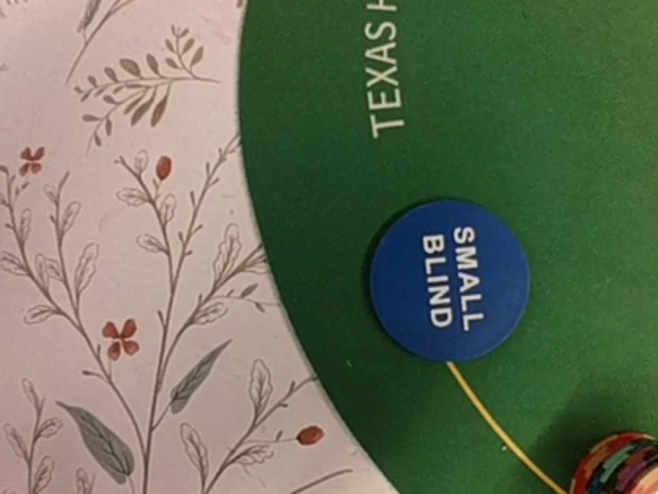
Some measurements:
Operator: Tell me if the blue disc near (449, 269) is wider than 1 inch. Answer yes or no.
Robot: yes
